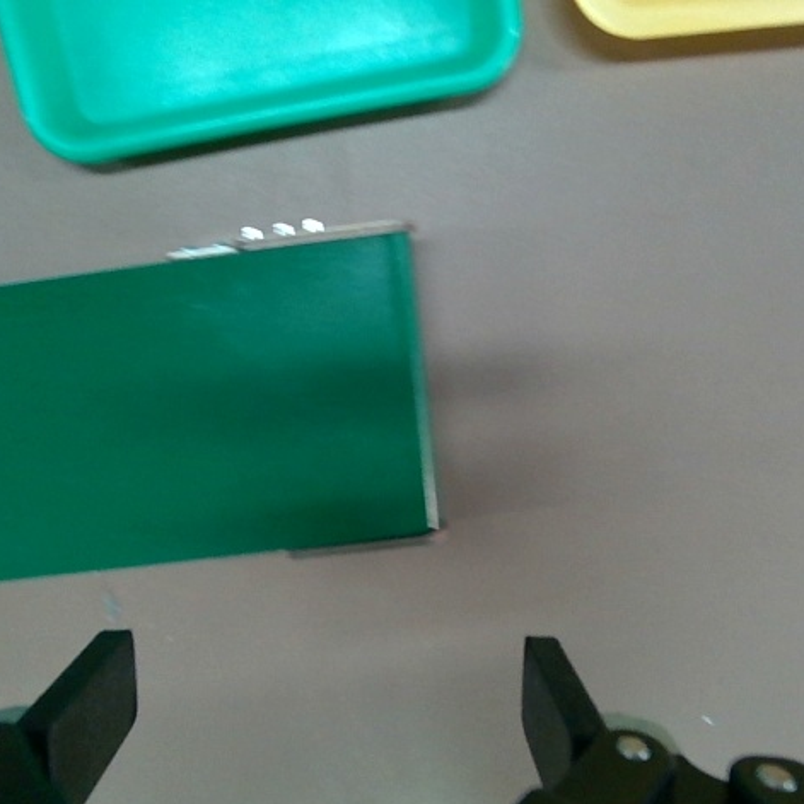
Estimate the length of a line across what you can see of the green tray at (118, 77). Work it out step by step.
Physical size ≈ 23.8 cm
Edges: (16, 81), (494, 81)
Size in pixels = 494 − 16 = 478 px
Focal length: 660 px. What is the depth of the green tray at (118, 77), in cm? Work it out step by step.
Distance = focal length × physical size / size in pixels = 660 × 23.8 / 478 = 32.9 cm
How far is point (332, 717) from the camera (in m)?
0.445
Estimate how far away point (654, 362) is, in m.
0.386
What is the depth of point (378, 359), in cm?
31.7
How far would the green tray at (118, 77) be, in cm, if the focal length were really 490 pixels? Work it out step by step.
Distance = focal length × physical size / size in pixels = 490 × 23.8 / 478 = 24.4 cm
